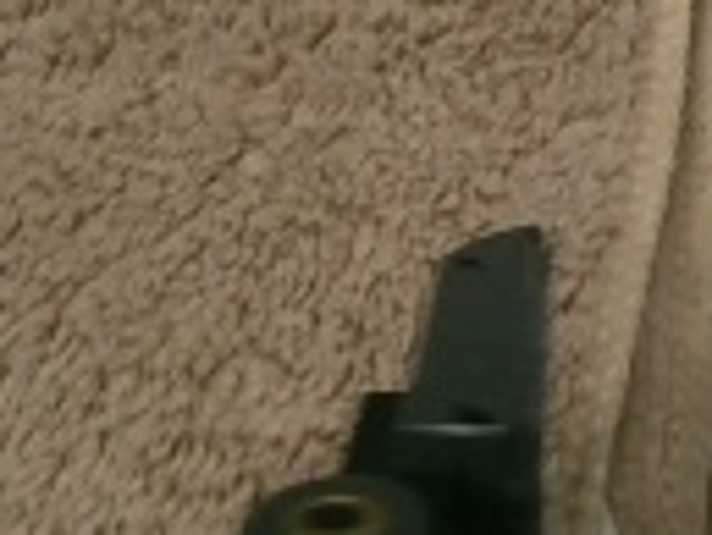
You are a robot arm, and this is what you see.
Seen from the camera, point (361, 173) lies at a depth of 14.8 centimetres.
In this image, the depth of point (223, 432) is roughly 13.4 centimetres.
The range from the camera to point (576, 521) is 9.4 centimetres.
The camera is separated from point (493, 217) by 13.4 centimetres.
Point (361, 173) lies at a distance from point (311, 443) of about 3.8 centimetres.
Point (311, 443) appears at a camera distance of 12.4 centimetres.
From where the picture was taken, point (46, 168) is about 16.5 centimetres away.
